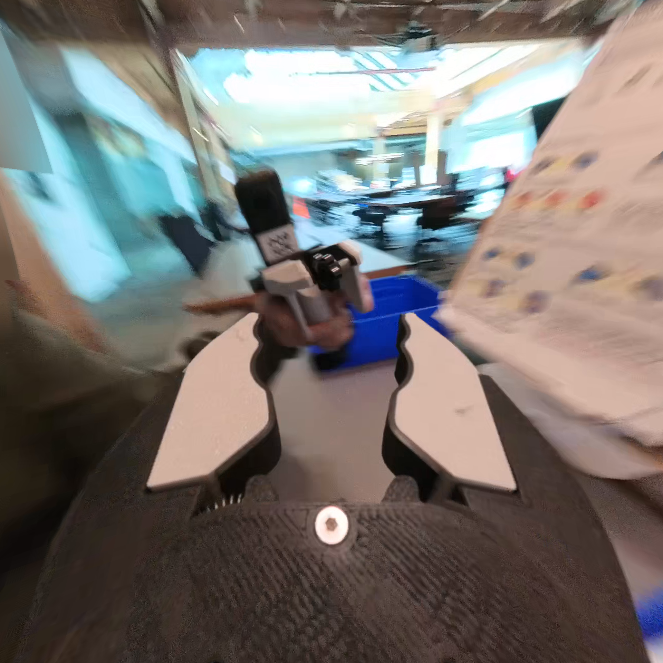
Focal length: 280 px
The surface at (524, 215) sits 38 centimetres from the camera.
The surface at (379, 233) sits 428 centimetres from the camera.
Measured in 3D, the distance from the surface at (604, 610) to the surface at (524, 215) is 45 centimetres.
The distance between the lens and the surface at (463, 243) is 422 centimetres.
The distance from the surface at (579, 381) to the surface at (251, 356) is 33 centimetres.
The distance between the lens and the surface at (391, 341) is 53 centimetres.
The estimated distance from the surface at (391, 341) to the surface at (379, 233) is 410 centimetres.
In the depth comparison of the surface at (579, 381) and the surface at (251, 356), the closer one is the surface at (251, 356).
